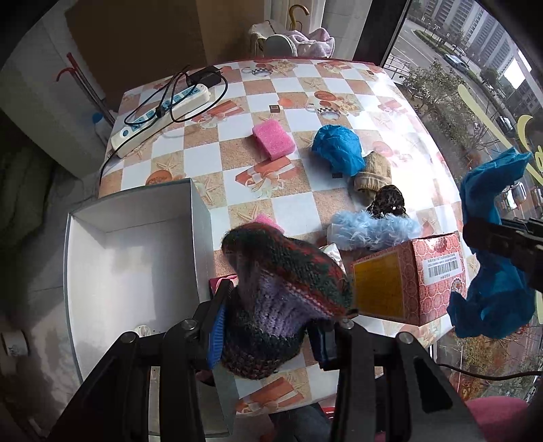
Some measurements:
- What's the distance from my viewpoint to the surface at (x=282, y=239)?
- The z-distance from the camera to the surface at (x=282, y=239) is 8.0 centimeters.
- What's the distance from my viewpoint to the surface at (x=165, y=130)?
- The z-distance from the camera to the surface at (x=165, y=130) is 34.4 centimeters.
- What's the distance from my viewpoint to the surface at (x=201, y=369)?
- The z-distance from the camera to the surface at (x=201, y=369) is 6.3 centimeters.
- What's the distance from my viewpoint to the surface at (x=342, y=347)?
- The z-distance from the camera to the surface at (x=342, y=347) is 6.8 centimeters.
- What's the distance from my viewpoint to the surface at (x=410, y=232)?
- The z-distance from the camera to the surface at (x=410, y=232) is 21.1 centimeters.
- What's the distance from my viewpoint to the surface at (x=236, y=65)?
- The z-distance from the camera to the surface at (x=236, y=65) is 40.4 centimeters.
